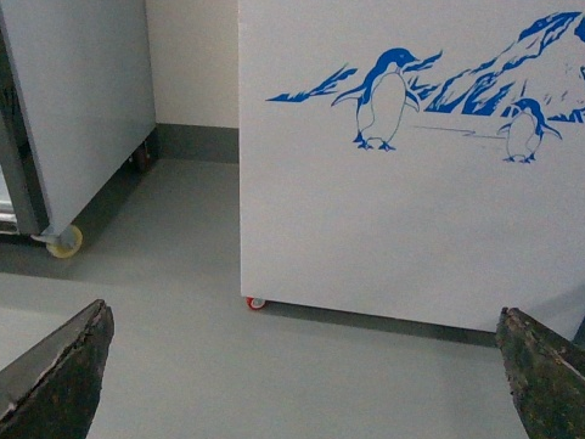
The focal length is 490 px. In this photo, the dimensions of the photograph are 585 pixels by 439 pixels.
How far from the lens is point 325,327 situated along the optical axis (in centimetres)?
77.4

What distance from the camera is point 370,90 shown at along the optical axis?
54.0cm

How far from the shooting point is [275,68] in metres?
0.54

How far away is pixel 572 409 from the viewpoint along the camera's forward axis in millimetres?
80

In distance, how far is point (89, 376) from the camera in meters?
0.09

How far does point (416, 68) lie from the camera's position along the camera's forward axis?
52.0cm

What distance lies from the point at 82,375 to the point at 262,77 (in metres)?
0.50

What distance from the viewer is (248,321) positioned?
777 millimetres

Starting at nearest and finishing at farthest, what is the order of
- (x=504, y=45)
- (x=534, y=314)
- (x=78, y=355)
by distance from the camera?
(x=78, y=355)
(x=504, y=45)
(x=534, y=314)

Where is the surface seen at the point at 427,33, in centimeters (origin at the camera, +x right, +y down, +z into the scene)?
(13.5, -18.6, 49.4)

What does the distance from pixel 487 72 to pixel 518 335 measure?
0.48m

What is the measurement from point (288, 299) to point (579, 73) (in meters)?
0.45

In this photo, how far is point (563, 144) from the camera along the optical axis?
0.54 meters

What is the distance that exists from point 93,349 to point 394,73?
49.6cm

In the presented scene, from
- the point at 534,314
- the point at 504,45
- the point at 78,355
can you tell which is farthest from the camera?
the point at 534,314

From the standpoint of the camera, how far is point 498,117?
53.6 cm

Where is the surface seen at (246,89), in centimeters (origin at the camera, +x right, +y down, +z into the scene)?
(-5.4, -15.0, 55.9)

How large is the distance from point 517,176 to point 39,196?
657 millimetres

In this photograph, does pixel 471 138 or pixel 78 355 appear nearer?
pixel 78 355

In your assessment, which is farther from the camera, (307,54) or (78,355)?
(307,54)

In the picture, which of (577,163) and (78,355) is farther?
(577,163)

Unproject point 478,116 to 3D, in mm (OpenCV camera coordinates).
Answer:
(201, -112, 538)

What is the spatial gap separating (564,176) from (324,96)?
0.28 metres
